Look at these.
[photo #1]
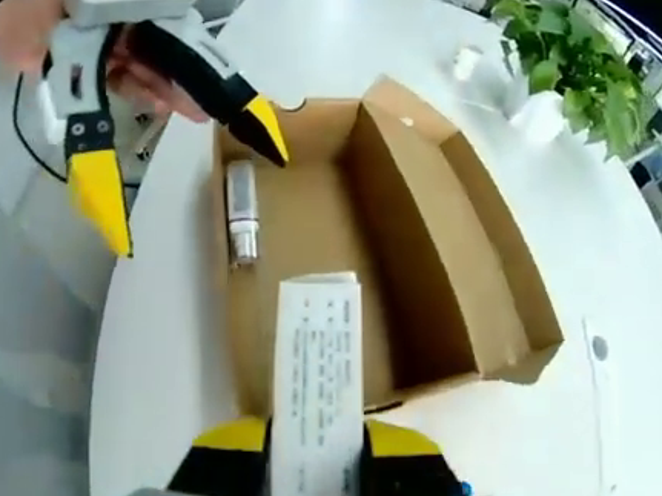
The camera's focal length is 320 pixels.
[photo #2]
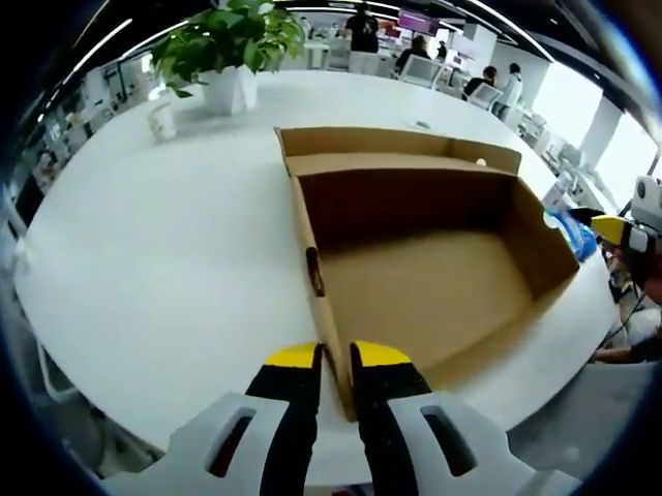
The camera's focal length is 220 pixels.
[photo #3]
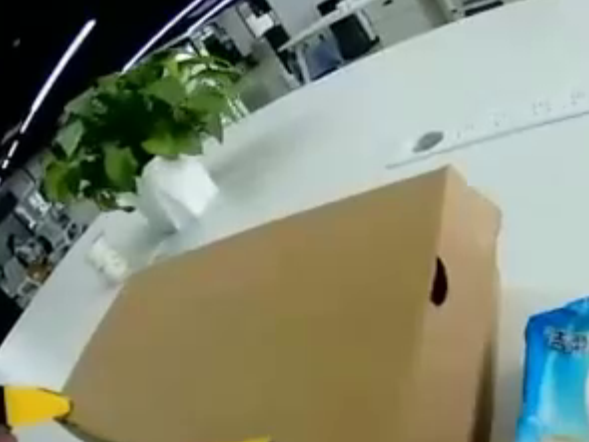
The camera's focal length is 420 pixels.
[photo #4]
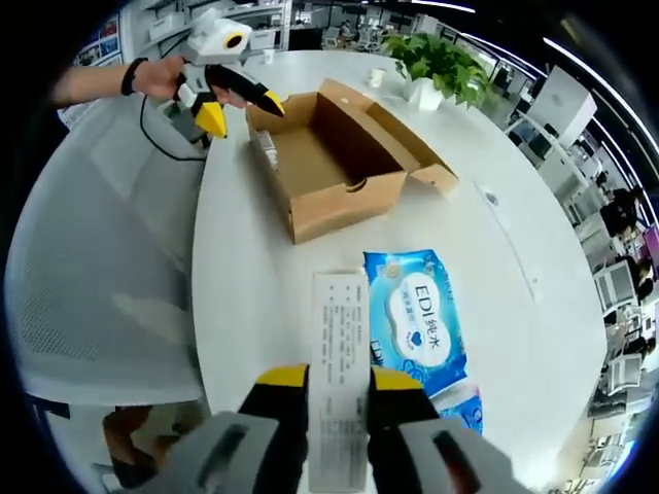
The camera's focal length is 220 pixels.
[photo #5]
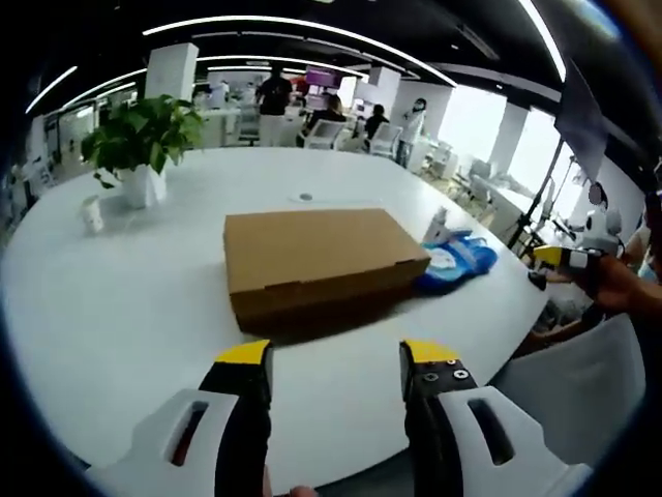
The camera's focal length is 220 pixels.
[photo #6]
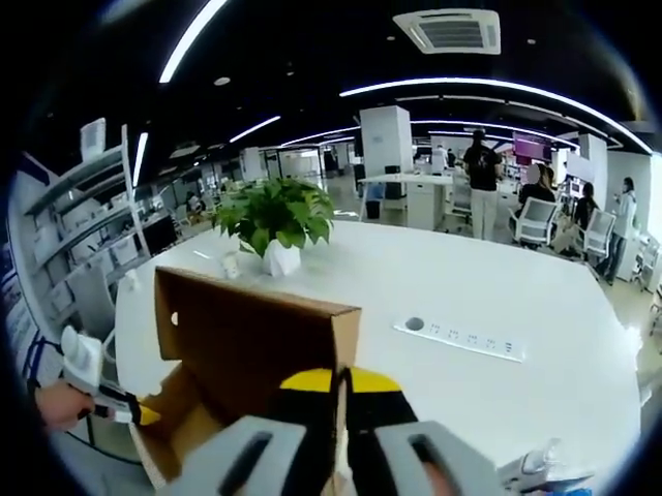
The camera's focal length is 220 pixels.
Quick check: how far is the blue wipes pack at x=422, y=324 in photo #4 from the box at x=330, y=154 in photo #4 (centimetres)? 33.0 cm
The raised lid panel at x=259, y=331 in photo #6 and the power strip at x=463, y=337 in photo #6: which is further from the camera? The power strip
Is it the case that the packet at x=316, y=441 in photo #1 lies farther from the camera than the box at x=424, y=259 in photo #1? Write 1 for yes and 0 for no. 0
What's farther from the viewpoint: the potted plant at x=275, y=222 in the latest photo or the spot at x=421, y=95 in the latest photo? The spot at x=421, y=95 in the latest photo
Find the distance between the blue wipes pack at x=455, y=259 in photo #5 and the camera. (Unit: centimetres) 44.5 cm
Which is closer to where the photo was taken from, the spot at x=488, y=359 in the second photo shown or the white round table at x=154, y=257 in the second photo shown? The spot at x=488, y=359 in the second photo shown
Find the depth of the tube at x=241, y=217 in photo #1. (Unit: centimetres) 28.8 cm
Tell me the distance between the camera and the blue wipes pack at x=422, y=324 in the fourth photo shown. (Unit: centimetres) 21.9 cm
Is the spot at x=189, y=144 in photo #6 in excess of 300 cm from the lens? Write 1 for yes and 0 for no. 1
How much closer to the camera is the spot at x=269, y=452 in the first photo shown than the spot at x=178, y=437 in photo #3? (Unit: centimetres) 6.6 cm
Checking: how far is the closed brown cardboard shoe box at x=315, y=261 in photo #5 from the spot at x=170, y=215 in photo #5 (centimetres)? 42.3 cm
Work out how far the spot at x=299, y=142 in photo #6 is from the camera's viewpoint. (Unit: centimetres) 551.2 cm
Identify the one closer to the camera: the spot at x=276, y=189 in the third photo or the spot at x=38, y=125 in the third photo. The spot at x=276, y=189 in the third photo
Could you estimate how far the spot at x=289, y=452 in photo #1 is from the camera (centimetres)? 8.0 cm
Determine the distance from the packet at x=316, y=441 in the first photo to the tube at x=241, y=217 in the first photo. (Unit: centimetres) 23.6 cm
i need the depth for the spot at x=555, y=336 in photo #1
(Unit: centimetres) 26.7 cm
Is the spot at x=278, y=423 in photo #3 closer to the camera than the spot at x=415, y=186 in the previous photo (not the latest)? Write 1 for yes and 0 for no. 1
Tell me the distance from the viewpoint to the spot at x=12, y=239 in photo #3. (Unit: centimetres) 532.4 cm
